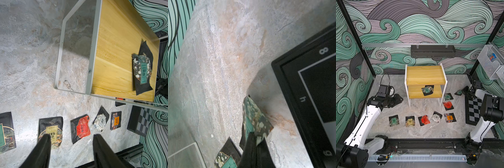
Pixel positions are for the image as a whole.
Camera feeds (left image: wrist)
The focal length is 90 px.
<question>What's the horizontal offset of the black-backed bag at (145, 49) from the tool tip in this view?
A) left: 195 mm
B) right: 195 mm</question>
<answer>B)</answer>
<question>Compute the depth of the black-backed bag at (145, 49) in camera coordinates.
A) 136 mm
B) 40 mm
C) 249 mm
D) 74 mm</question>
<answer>C)</answer>
